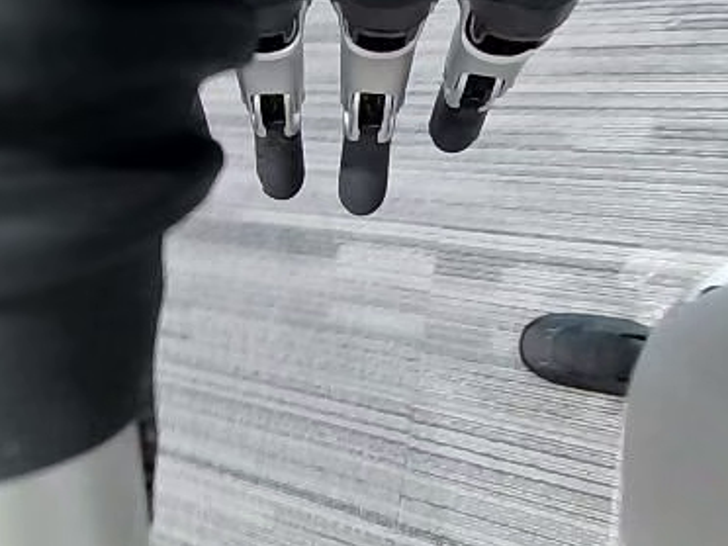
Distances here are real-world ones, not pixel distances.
How far are pixel (374,198) and pixel (163,390) from each other?
That's roughly 22.2 inches.
Give the range difference of pixel (310,353) relative to pixel (727,224).
4.2 inches farther.
What's the range from the camera to pixel (77,208)?
Around 1.9 inches.
Which of these two is further from the camera: pixel (77,347), pixel (607,455)?
Pixel (607,455) is farther.
How distant is pixel (77,347) from pixel (77,208)?
They're about 0.7 inches apart.
Of the two, pixel (374,198) and pixel (163,390), which is closest to the camera?
Pixel (374,198) is closest.
Could you work out the distance between pixel (727,224) and pixel (310,353)?
About 15.3 inches.
